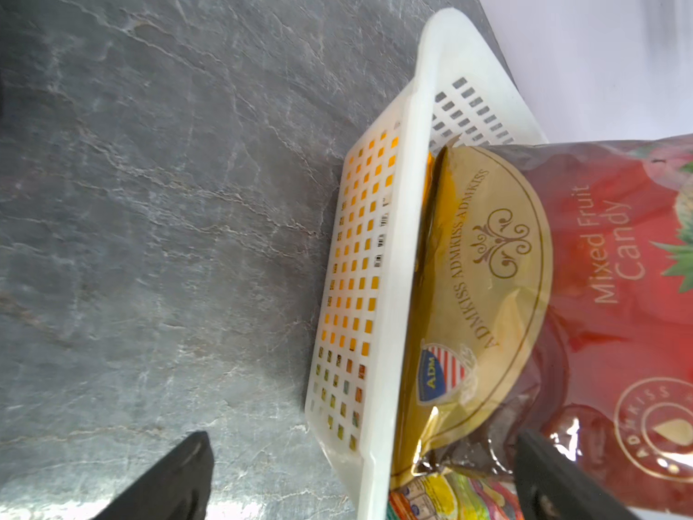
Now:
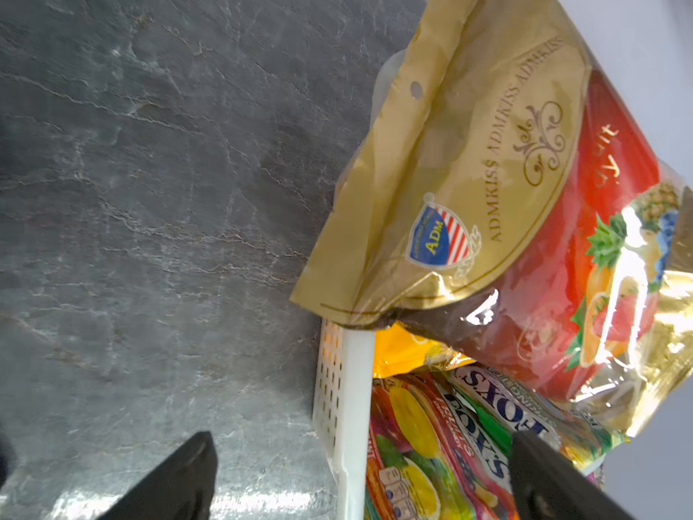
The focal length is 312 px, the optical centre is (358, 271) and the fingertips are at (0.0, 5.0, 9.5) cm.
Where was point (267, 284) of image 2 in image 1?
[265, 255]
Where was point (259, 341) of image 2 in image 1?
[252, 318]
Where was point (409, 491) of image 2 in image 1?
[425, 487]
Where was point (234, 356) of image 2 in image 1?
[223, 332]
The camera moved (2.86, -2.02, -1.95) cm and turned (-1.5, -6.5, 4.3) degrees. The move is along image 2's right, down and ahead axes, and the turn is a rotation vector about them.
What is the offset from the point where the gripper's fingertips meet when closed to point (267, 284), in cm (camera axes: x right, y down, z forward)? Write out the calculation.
Same point in image 1: (265, 255)
Lens distortion: small
Without the rotation = (265, 255) rotated by (1.5, 6.5, -4.3) degrees = (301, 253)
Shift in x = 301 - 267 = 34 px
Pixels from centre = 301 - 358 = -57 px
Depth = (focal length * move right - pixels from centre * move ahead) / shift = (312 * 2.86 - (-57) * (-1.95)) / 34 = (892.32 - 111.15) / 34 = 781.17 / 34 = 23.0 cm
Right of the camera = (x - centre x) * depth / focal length = (267 - 358) * 23.0 / 312 = -6.7 cm
Down from the camera = (y - centre y) * depth / focal length = (284 - 271) * 23.0 / 312 = 1.0 cm
From the fingertips = (right, down, depth) - fingertips = (-6.7, 1.0, 23.0) - (0.0, 5.0, 9.5) = (-6.7, -4.0, 13.5) cm
Between the fingers? no
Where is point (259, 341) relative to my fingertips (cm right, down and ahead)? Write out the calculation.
Same point in image 1: (252, 318)
Lens distortion: small
Without the rotation = (252, 318) rotated by (1.5, 6.5, -4.3) degrees = (294, 315)
Shift in x = 294 - 259 = 35 px
Pixels from centre = 294 - 358 = -64 px
Depth = (focal length * move right - pixels from centre * move ahead) / shift = (312 * 2.86 - (-64) * (-1.95)) / 35 = (892.32 - 124.8) / 35 = 767.52 / 35 = 21.9 cm
Right of the camera ~ -7.0 cm
Down from the camera ~ 4.6 cm
From the fingertips = (right, down, depth) - fingertips = (-7.0, 4.6, 21.9) - (0.0, 5.0, 9.5) = (-7.0, -0.4, 12.4) cm
Between the fingers? no
